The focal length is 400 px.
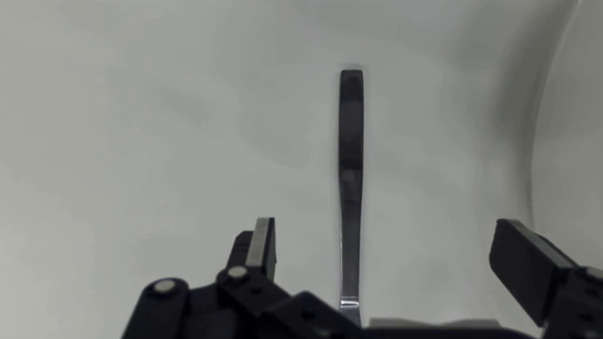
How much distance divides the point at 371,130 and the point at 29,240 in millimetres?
174

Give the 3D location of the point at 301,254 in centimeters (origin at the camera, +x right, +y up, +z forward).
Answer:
(0.0, -4.3, 19.7)

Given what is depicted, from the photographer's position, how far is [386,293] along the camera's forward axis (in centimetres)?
20.1

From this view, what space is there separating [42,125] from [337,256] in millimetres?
152

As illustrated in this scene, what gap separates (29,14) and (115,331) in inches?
6.11

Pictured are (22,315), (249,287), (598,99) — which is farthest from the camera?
(22,315)

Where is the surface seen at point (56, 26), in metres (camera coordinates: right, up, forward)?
(-0.108, 0.063, 0.178)

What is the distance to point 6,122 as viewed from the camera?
0.606ft

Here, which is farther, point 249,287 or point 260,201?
point 260,201

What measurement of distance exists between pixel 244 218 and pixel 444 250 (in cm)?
10.0

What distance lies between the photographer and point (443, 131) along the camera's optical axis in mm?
187

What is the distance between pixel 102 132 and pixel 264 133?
75mm

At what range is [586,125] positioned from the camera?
180 mm

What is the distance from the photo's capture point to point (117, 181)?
0.623 ft

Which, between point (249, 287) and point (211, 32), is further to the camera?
point (211, 32)

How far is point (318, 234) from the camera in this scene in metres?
0.20

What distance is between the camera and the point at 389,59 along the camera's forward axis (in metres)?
0.18

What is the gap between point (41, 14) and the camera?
177mm

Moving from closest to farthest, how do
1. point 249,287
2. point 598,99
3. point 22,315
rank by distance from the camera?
point 249,287 < point 598,99 < point 22,315

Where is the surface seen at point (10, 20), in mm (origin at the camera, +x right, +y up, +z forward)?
(-127, 65, 177)

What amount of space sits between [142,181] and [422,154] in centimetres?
13.4

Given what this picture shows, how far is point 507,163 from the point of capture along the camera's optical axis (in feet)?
0.62

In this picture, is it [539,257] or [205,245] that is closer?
[539,257]
